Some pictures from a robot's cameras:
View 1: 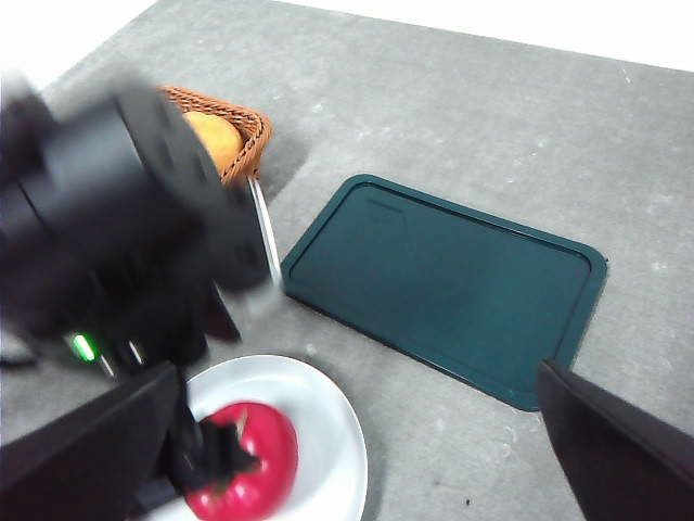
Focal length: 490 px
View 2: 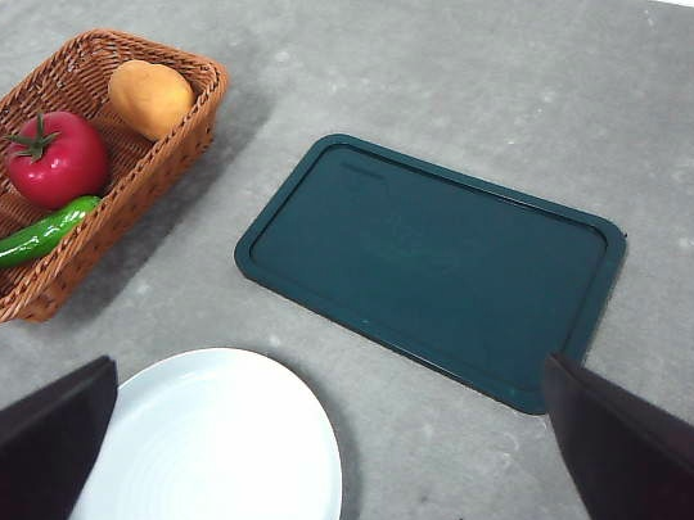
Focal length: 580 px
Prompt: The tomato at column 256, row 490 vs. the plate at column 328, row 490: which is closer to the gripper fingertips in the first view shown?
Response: The tomato.

